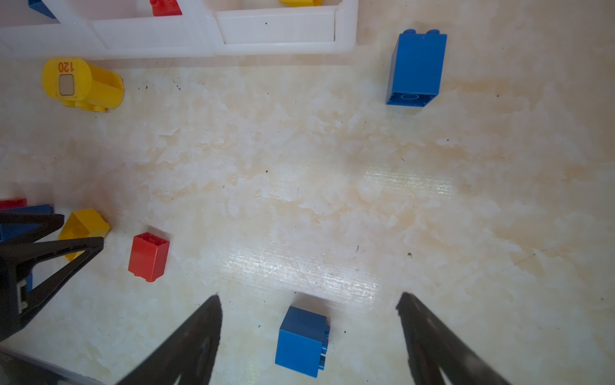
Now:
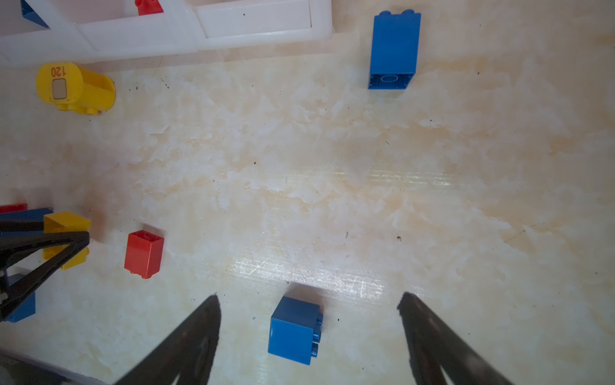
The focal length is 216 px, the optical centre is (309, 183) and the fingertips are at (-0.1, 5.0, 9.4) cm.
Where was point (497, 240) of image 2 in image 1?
[507, 262]
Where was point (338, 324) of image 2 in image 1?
[344, 336]
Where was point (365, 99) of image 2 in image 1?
[382, 114]
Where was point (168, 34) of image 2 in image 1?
[184, 37]
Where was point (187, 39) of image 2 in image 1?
[204, 43]
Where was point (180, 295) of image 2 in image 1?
[184, 300]
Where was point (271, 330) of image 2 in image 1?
[278, 341]
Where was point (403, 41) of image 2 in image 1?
[427, 61]
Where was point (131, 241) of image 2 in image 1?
[136, 244]
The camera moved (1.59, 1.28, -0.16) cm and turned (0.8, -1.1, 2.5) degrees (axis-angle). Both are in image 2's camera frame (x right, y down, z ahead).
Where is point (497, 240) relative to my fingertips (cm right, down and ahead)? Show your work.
In image 1: (507, 262)
Lens distortion: small
With the camera's turn undone = (507, 262) rotated by (-0.8, 1.1, -2.5) degrees = (519, 258)
Disparity in x = 519 − 497 = 22 px
Pixels from centre = 519 − 309 = 210 px
Depth = (focal length × move right − pixels from centre × move ahead) ÷ disparity = (216 × 1.59 − 210 × (-0.16)) ÷ 22 = (343.44 − (-33.6)) ÷ 22 = 377.04 ÷ 22 = 17.1 cm
Right of the camera ≈ 14.9 cm
Down from the camera ≈ 4.3 cm
From the fingertips = (right, down, depth) − fingertips = (14.9, 4.3, 17.1) − (-0.1, 5.0, 9.4) = (15.0, -0.7, 7.7) cm
Would the fingertips close on that exact spot? no
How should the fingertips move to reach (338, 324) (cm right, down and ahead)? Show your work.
In image 1: (344, 336)
Lens distortion: small
With the camera's turn undone = (344, 336) rotated by (-0.8, 1.1, -2.5) degrees = (355, 339)
Disparity in x = 355 − 338 = 17 px
Pixels from centre = 355 − 309 = 46 px
Depth = (focal length × move right − pixels from centre × move ahead) ÷ disparity = (216 × 1.59 − 46 × (-0.16)) ÷ 17 = (343.44 − (-7.36)) ÷ 17 = 350.8 ÷ 17 = 20.6 cm
Right of the camera ≈ 2.7 cm
Down from the camera ≈ 12.6 cm
From the fingertips = (right, down, depth) − fingertips = (2.7, 12.6, 20.6) − (-0.1, 5.0, 9.4) = (2.8, 7.6, 11.2) cm
Would the fingertips close on that exact spot? no
